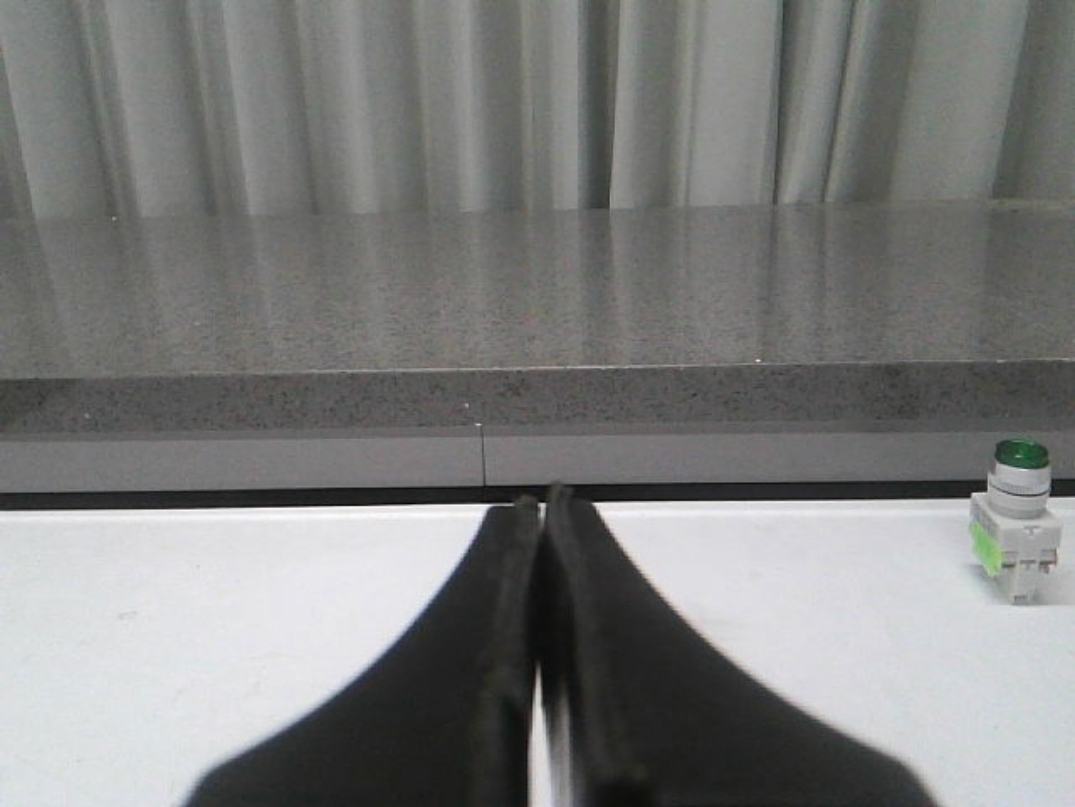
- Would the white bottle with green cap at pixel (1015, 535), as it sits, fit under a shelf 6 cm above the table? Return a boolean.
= false
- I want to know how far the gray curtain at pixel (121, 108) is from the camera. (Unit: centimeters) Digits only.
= 108.9
